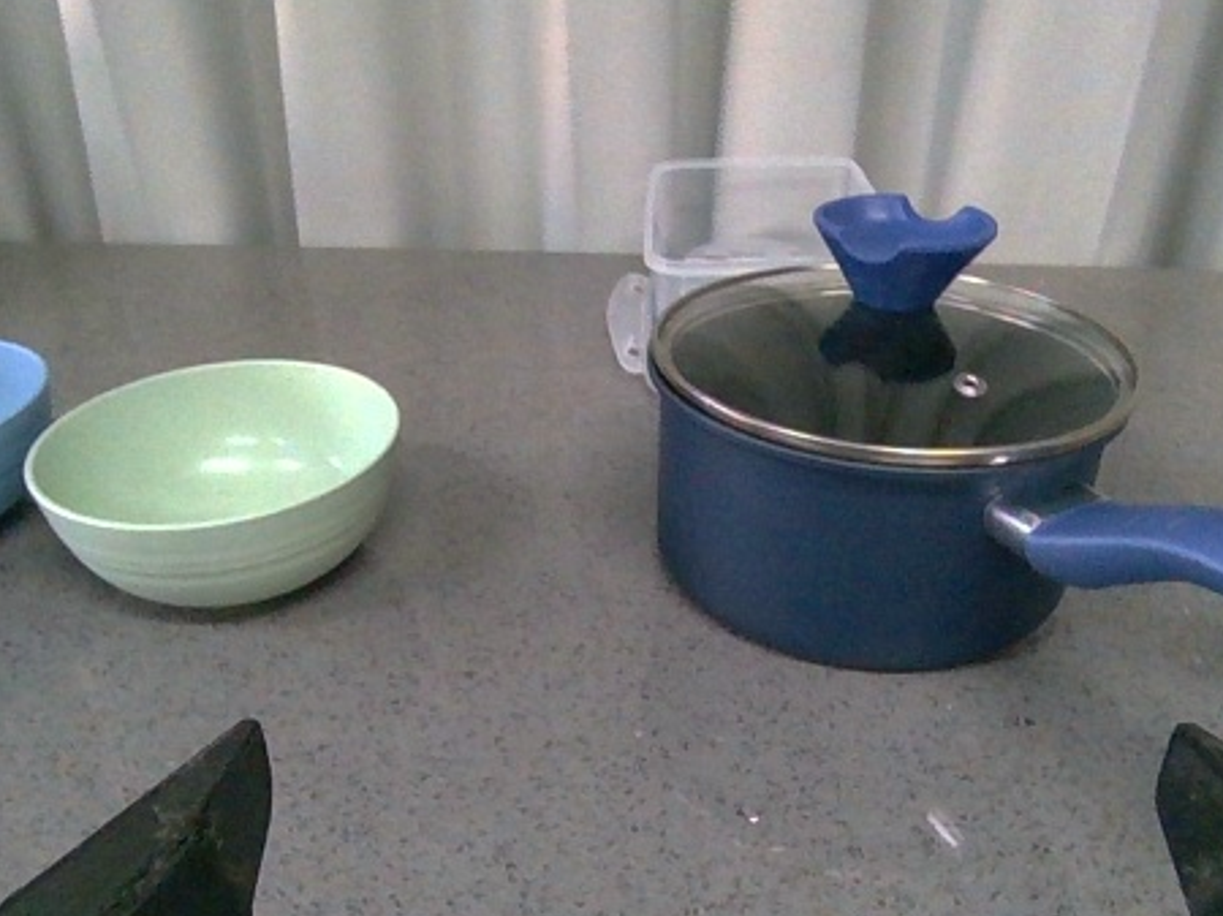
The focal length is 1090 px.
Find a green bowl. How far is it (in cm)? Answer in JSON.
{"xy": [216, 477], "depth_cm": 45.8}
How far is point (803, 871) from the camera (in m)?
0.299
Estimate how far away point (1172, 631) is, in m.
0.392
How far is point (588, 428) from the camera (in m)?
0.533
